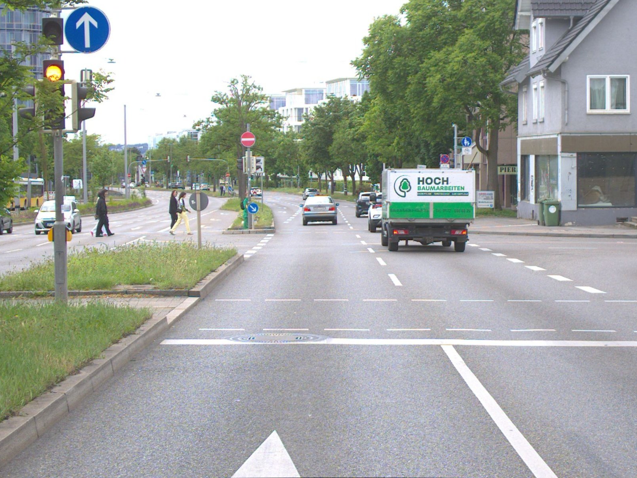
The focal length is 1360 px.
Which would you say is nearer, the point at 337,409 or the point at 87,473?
the point at 87,473

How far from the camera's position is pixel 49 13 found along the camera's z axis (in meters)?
13.9

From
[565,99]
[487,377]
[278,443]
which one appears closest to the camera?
[278,443]

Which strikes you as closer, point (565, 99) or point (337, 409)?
point (337, 409)

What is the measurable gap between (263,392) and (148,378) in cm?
125

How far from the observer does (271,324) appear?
53.3 ft

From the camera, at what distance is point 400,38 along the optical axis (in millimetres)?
69942

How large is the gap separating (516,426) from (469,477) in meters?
1.79

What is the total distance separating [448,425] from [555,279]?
15.4 m

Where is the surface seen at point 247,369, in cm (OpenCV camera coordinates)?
(-63, 116, 1217)

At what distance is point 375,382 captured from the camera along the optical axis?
37.7ft

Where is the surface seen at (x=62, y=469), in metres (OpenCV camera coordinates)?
(-1.46, 1.30, 7.80)

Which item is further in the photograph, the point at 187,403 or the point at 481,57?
the point at 481,57

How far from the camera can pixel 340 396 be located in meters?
10.6

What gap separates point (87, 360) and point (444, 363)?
3.46m

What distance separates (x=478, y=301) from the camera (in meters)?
19.7

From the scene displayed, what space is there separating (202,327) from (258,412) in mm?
5949

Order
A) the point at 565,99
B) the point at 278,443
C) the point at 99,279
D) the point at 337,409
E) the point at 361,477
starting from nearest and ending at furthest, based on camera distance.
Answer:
the point at 361,477, the point at 278,443, the point at 337,409, the point at 99,279, the point at 565,99

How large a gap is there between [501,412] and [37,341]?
4291mm

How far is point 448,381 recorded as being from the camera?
1141cm

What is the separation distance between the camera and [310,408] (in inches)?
399

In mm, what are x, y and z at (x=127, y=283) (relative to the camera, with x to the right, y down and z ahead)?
(-2794, 646, 19993)

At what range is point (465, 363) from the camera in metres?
12.7
